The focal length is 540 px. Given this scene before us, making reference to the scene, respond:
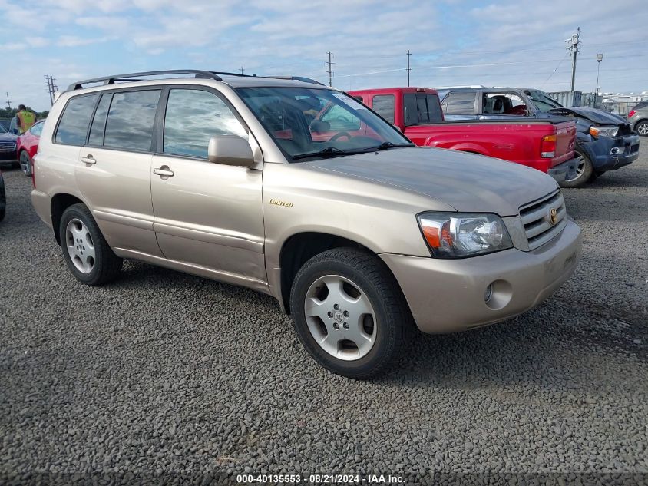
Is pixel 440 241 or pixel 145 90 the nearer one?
pixel 440 241

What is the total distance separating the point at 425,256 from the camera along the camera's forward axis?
2.81m

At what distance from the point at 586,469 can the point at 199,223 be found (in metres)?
2.71

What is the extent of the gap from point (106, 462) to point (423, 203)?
200 cm

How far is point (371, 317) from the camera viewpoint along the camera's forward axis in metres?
3.12

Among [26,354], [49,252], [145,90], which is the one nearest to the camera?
[26,354]

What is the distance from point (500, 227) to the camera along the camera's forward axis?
9.54 ft

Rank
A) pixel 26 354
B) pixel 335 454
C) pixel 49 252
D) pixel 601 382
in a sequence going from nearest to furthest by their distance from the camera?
pixel 335 454, pixel 601 382, pixel 26 354, pixel 49 252

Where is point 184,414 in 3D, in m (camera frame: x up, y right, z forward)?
(-0.92, -0.75, 2.91)

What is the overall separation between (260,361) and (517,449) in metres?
1.64

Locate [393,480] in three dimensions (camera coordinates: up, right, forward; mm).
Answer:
(-1050, 308, 2396)

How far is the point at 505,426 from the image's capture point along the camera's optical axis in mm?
2747

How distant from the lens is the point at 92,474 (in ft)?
8.06

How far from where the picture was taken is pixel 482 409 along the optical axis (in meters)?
2.91

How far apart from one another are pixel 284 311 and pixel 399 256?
1.05 m

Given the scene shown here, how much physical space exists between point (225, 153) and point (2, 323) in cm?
238

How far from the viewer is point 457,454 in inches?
100

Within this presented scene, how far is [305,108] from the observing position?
156 inches

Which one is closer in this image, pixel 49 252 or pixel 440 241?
pixel 440 241

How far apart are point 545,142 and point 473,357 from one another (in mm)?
4594

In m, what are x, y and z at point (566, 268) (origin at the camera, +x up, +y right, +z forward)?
(-0.15, 1.46, 3.27)

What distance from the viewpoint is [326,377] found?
3305 millimetres

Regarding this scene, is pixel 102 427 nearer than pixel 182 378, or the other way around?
pixel 102 427
